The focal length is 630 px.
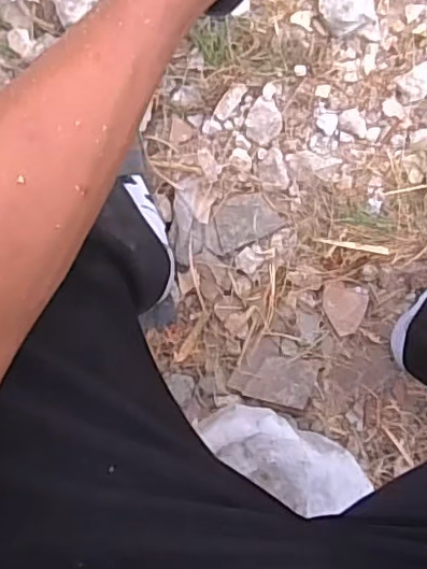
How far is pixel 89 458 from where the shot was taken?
1.093 feet

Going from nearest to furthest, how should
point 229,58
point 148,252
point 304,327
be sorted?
point 148,252 → point 229,58 → point 304,327

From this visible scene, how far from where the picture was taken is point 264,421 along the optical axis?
26.72 inches

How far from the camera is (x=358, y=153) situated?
66.9 cm

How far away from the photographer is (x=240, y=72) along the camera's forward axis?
648 millimetres

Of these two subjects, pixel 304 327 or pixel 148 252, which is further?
pixel 304 327

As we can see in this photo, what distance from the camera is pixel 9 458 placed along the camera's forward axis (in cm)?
31.1

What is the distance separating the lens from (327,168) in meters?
0.672

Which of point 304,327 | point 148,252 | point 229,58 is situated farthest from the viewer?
point 304,327

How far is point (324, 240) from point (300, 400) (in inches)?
7.58

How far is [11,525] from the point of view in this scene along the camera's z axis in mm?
322

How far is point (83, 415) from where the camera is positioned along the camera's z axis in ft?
1.073

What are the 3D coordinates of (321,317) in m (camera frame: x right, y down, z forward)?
(0.123, 0.035, 0.714)

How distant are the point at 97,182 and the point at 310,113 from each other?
0.457 meters

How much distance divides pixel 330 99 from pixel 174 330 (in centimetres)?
31.5

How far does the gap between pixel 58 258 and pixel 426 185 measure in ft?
1.703

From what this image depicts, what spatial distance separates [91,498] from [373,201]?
1.503 ft

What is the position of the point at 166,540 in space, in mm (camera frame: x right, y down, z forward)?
(-23, 132, 355)

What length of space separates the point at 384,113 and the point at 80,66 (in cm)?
48.7

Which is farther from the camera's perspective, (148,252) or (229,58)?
(229,58)

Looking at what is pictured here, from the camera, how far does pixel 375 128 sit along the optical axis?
664 millimetres

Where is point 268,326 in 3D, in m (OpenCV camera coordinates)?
(0.063, 0.043, 0.711)
